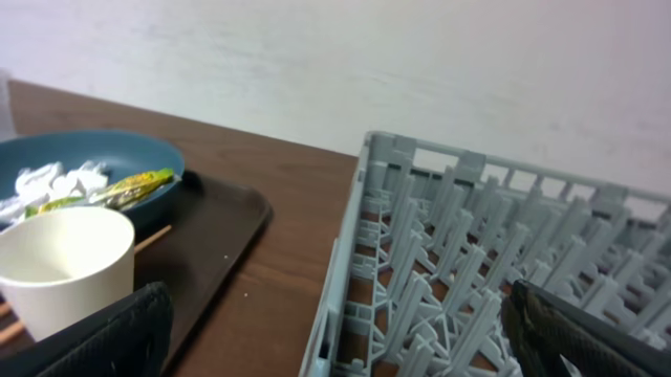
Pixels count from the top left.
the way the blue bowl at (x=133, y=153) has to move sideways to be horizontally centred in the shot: right.
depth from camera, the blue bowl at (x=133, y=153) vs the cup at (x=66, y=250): farther
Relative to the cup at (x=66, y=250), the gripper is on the right.
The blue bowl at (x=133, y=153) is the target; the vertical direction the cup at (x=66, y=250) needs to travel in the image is up.
